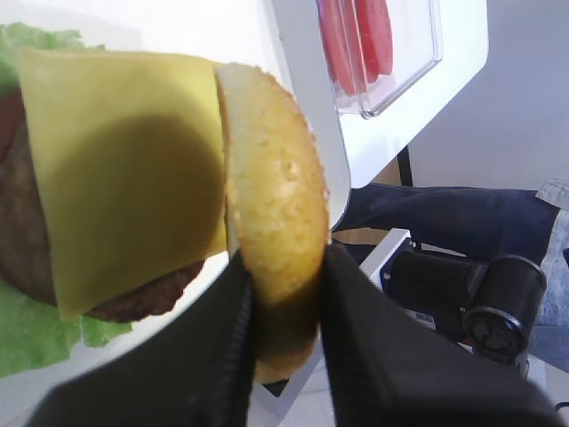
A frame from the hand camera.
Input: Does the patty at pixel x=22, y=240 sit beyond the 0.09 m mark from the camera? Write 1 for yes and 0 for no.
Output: 1
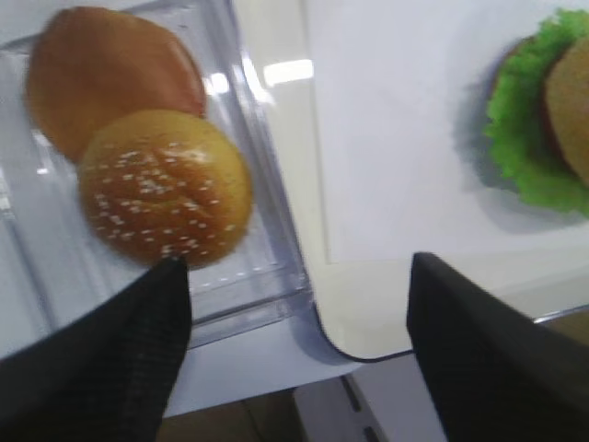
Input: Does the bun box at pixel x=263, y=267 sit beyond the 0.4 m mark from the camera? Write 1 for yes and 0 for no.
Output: 0
